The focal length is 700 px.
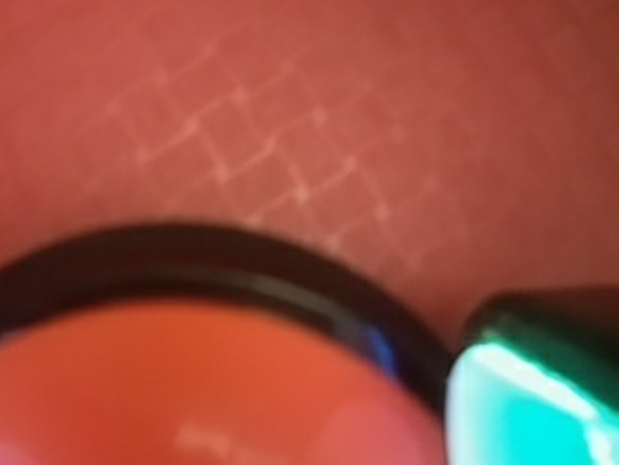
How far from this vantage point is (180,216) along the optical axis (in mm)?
98

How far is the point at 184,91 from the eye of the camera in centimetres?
9.8

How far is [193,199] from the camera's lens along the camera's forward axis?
0.098 meters

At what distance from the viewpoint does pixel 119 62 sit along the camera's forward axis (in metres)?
0.096

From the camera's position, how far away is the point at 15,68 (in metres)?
0.094

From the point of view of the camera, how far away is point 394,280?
105 mm

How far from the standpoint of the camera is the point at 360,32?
10.3cm

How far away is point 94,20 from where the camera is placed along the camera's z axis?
96 mm

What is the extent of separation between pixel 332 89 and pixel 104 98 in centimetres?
3.3

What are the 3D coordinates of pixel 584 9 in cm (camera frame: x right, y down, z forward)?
(4.2, -3.4, 10.9)

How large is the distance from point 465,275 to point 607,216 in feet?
0.077

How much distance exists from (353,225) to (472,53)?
0.102ft

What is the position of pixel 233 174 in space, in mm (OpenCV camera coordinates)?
(-11, -8, 100)

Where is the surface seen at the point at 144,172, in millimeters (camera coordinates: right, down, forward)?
(-23, -8, 97)

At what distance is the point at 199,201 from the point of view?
0.323ft
